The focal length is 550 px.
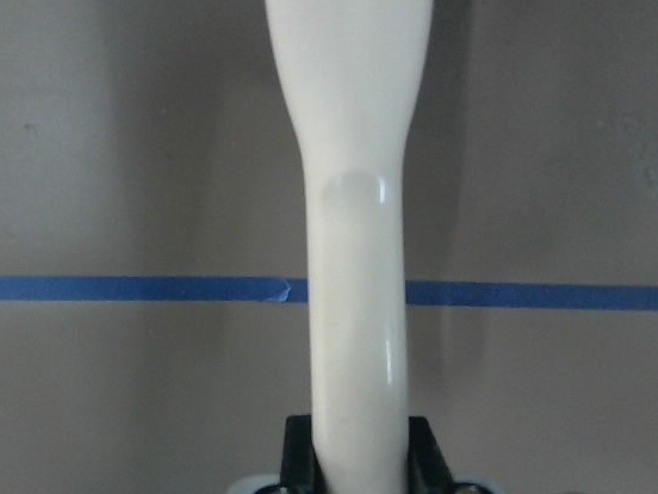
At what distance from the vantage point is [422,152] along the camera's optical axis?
187mm

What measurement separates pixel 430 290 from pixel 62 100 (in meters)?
0.14

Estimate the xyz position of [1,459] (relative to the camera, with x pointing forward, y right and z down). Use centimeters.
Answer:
(23.2, -14.1, 9.2)

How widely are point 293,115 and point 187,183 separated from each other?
0.242ft

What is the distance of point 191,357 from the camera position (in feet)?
0.70

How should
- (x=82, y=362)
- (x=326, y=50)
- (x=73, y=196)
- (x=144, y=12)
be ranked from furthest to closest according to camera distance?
1. (x=82, y=362)
2. (x=73, y=196)
3. (x=144, y=12)
4. (x=326, y=50)

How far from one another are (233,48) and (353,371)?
11.0 cm

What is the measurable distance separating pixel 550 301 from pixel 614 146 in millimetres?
58

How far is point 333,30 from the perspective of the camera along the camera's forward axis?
0.12 metres

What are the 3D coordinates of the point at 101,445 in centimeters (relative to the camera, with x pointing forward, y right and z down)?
(22.9, -9.6, 8.4)

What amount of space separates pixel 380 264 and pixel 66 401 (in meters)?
0.16

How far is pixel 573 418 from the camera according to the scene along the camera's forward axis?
223 millimetres

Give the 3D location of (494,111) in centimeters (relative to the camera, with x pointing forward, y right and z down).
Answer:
(18.2, 5.4, -4.4)

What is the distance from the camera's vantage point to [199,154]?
0.19 metres

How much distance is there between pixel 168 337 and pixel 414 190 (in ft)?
0.35

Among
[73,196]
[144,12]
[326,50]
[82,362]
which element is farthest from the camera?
[82,362]

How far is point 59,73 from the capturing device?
178 millimetres

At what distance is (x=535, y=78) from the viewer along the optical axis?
178 millimetres

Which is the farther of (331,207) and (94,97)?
(94,97)

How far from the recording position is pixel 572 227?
19.6cm

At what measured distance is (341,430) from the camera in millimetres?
127

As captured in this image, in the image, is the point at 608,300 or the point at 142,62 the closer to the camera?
the point at 142,62

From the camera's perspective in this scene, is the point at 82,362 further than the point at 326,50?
Yes
